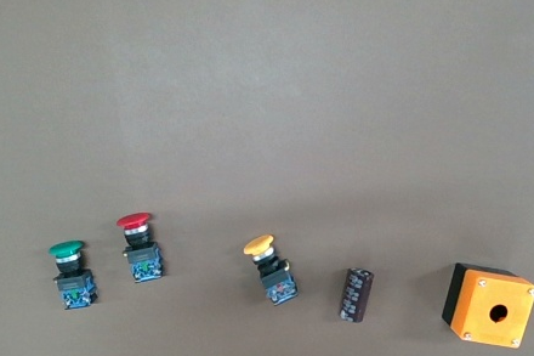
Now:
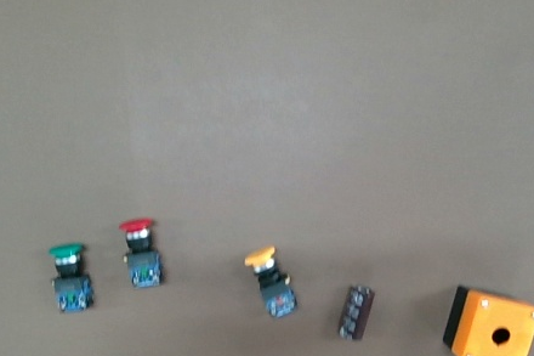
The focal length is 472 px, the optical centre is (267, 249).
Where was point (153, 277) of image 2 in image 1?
[154, 271]
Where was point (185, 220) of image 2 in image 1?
[182, 212]
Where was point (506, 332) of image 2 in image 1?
[504, 309]
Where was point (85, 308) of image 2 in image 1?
[89, 303]
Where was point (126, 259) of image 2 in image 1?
[127, 255]
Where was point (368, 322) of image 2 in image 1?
[368, 304]
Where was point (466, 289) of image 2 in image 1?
[464, 268]
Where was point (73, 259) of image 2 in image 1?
[74, 257]
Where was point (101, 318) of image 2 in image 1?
[105, 313]
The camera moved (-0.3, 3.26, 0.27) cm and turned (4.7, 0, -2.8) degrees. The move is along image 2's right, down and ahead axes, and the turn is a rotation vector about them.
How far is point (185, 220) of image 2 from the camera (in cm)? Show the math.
In image 1: (182, 212)
Lens distortion: small
Without the rotation = (182, 212) rotated by (-4.7, 0, 2.8) degrees = (183, 247)
Disparity in y = 247 − 220 = 27 px
Pixels from centre = 247 − 249 = -2 px
Depth = (focal length × move down − pixels from centre × move ahead) ÷ disparity = (472 × 3.26 − (-2) × 0.27) ÷ 27 = (1538.72 − (-0.54)) ÷ 27 = 1539.26 ÷ 27 = 57.0 cm
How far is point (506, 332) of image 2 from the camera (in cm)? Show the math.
In image 1: (504, 309)
Lens distortion: small
Without the rotation = (504, 309) rotated by (-4.7, 0, 2.8) degrees = (503, 361)
Disparity in y = 361 − 332 = 29 px
Pixels from centre = 361 − 249 = 112 px
Depth = (focal length × move down − pixels from centre × move ahead) ÷ disparity = (472 × 3.26 − 112 × 0.27) ÷ 29 = (1538.72 − 30.24) ÷ 29 = 1508.48 ÷ 29 = 52.0 cm
